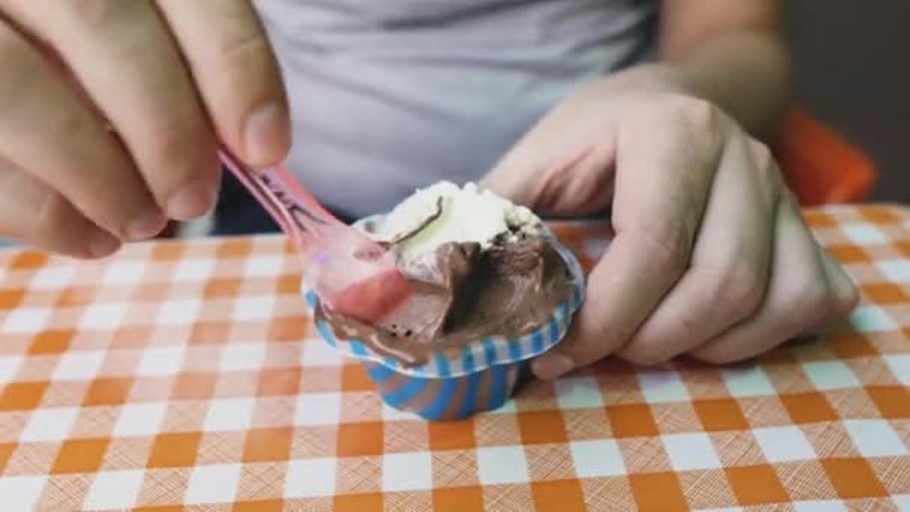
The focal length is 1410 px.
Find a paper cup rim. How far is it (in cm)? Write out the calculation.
Pixel: (478, 348)
Edge pixels: (325, 342), (579, 306)
Size in the image = √((579 - 325)² + (342 - 306)²) = 257 px
Actual size ≈ 7.5 cm
Depth = focal length × actual size / size in the image = 1410 × 7.5 / 257 = 41.1 cm
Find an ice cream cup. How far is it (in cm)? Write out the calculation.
Pixel: (461, 364)
Edge pixels: (374, 382), (566, 331)
Size in the image = √((566 - 374)² + (382 - 331)²) = 199 px
Actual size ≈ 6.0 cm
Depth = focal length × actual size / size in the image = 1410 × 6.0 / 199 = 42.5 cm
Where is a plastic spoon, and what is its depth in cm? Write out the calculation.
Pixel: (328, 246)
Edge pixels: (222, 148), (391, 310)
Size in the image = √((391 - 222)² + (310 - 148)²) = 234 px
Actual size ≈ 7.2 cm
Depth = focal length × actual size / size in the image = 1410 × 7.2 / 234 = 43.4 cm
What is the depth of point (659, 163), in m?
0.456
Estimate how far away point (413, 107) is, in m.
0.584
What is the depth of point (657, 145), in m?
0.462
